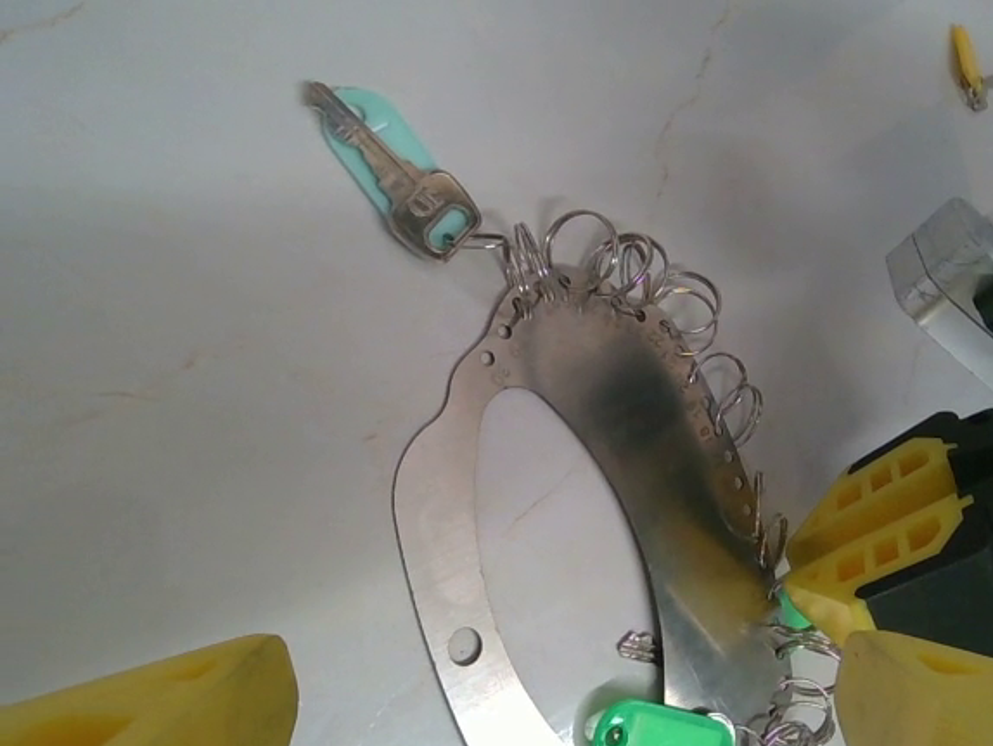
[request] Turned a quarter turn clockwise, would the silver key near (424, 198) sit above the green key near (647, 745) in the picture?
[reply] yes
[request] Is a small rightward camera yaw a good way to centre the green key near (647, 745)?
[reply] yes
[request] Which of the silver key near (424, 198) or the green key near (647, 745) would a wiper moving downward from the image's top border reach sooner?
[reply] the silver key
